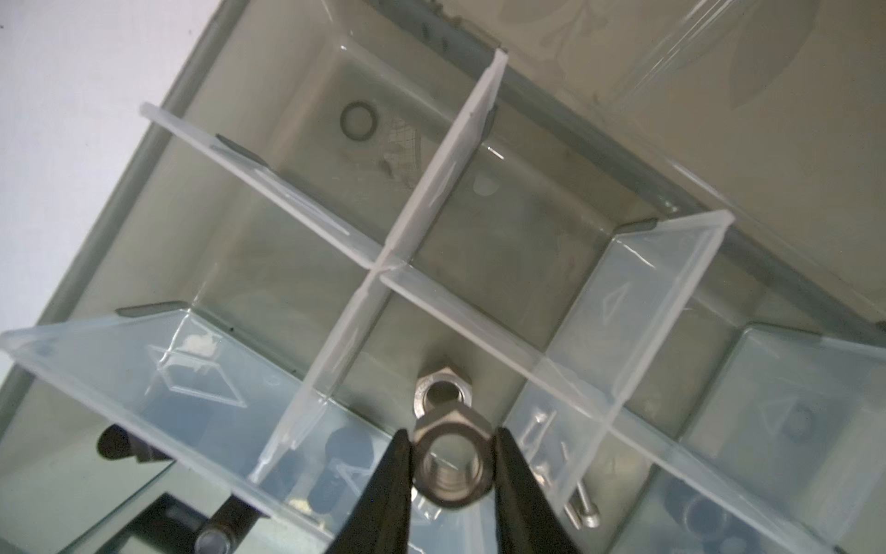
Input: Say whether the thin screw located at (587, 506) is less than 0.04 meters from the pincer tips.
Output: Nope
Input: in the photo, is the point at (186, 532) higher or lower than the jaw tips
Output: Lower
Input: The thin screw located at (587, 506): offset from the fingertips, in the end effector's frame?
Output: Right 0.061 meters / down 0.064 meters / forward 0.017 meters
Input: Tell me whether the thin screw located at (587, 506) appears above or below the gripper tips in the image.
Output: Below
